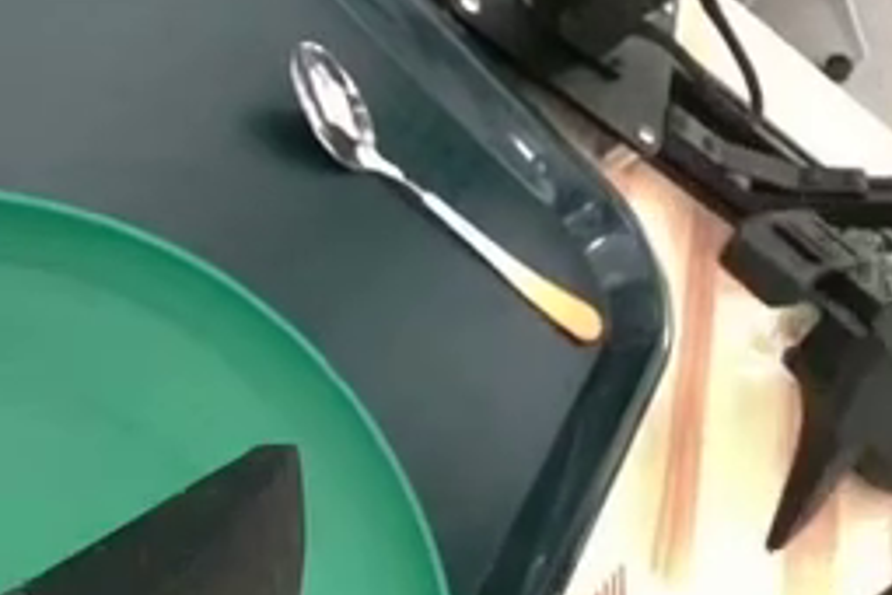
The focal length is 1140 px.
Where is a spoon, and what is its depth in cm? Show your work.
Pixel: (327, 89)
Edge pixels: (291, 65), (578, 341)
Apparent size = √((578 - 291)² + (341 - 65)²) = 398 px
Real size ≈ 16.6 cm
Distance = focal length · real size / apparent size = 1140 · 16.6 / 398 = 47.5 cm
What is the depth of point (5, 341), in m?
0.32
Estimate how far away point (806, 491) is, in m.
0.40
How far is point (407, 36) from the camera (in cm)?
49.9
